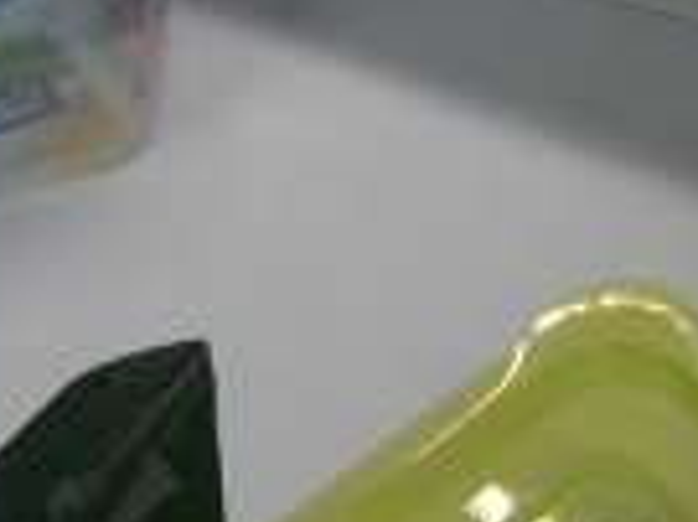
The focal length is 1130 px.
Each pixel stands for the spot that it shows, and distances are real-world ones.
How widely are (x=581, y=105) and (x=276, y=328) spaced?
9.5 centimetres

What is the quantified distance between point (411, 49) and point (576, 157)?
6.9 centimetres

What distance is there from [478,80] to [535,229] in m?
0.056

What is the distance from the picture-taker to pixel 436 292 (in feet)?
0.877

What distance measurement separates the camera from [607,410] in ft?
0.743

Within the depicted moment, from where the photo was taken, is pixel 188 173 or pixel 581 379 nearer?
pixel 581 379

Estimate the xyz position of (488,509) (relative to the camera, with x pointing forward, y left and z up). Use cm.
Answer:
(22.5, -2.9, -5.1)

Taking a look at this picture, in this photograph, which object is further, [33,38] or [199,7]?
[199,7]

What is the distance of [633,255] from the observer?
25.3 centimetres

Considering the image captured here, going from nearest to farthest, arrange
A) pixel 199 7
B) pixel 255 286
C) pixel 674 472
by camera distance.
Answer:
pixel 674 472
pixel 255 286
pixel 199 7

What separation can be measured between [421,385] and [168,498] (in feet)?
0.562

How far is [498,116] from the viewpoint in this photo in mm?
295

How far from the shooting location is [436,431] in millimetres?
226

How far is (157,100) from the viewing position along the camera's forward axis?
0.343 metres

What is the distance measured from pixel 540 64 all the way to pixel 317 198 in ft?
0.226

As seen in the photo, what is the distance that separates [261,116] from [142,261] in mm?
54

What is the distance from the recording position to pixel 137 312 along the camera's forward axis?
299 mm

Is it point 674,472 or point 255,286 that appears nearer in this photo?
point 674,472

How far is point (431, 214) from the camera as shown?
0.927 feet

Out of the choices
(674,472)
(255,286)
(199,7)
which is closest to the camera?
(674,472)

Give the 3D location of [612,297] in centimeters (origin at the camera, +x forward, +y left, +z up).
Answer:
(23.3, -5.6, -0.8)

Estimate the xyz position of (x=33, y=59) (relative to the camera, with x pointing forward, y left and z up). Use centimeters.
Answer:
(30.1, 7.7, 5.0)

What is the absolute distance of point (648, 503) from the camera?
21.3 centimetres
